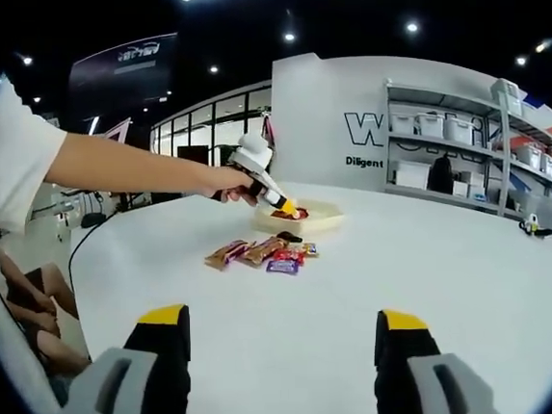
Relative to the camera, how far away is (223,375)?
4.28 inches

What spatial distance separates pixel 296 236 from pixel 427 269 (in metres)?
0.237

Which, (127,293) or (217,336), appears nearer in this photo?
(217,336)

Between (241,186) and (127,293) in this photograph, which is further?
(241,186)

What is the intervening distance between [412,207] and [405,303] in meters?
0.629

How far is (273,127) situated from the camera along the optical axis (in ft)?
9.344

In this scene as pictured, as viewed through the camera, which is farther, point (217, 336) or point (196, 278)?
point (196, 278)

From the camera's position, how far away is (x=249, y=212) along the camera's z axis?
1.868 ft

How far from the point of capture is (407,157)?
2.106 meters

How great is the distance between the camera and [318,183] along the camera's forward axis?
9.112ft

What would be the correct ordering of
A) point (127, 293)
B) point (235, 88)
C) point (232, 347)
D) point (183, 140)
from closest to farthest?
1. point (232, 347)
2. point (127, 293)
3. point (235, 88)
4. point (183, 140)

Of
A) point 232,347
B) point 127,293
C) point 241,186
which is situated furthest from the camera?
point 241,186

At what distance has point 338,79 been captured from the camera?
231.2 cm

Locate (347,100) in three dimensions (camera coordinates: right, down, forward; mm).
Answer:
(943, -1444, 2342)

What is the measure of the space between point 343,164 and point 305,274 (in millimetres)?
2555

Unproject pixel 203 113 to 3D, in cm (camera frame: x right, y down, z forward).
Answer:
(-165.8, -218.3, 411.8)

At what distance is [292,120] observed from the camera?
2715 millimetres

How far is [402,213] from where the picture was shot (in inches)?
22.65

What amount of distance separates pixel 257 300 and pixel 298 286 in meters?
0.054

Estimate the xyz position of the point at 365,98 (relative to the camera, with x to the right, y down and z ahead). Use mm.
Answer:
(1166, -1452, 2222)

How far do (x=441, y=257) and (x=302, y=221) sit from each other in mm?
279

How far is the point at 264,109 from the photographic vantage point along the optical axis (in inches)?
136.31

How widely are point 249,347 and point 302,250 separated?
182mm
